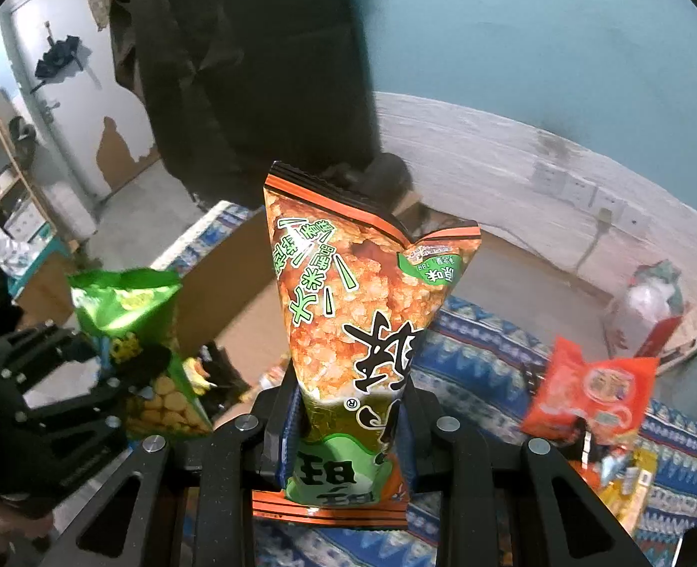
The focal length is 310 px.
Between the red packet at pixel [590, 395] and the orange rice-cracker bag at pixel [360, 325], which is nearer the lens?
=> The orange rice-cracker bag is nearer the lens.
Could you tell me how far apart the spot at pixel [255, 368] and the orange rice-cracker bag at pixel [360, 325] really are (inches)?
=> Best guess: 12.3 in.
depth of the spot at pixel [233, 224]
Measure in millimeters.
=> The spot at pixel [233, 224] sits about 551 mm away.
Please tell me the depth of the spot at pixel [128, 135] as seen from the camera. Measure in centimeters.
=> 175.8 cm or so.
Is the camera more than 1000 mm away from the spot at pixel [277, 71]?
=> no
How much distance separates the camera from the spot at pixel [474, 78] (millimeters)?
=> 586 mm from the camera.
